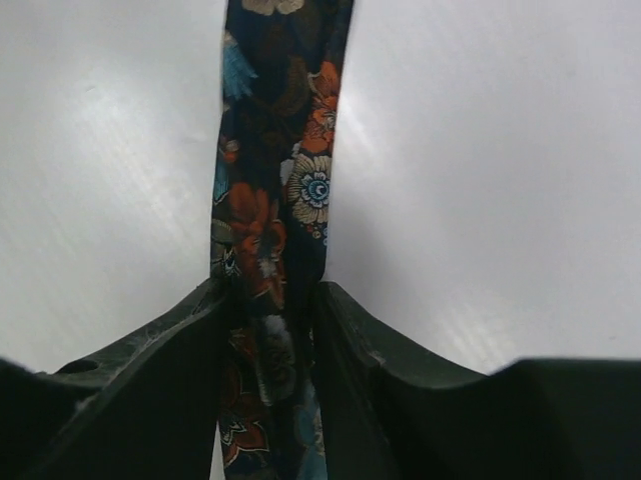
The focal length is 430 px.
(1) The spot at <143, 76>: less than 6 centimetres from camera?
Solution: No.
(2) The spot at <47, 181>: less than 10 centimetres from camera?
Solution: No.
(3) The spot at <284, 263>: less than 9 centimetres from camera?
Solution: No.
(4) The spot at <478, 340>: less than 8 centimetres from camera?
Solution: No.
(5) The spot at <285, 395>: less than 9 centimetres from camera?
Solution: No.
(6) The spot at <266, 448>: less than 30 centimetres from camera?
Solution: Yes.
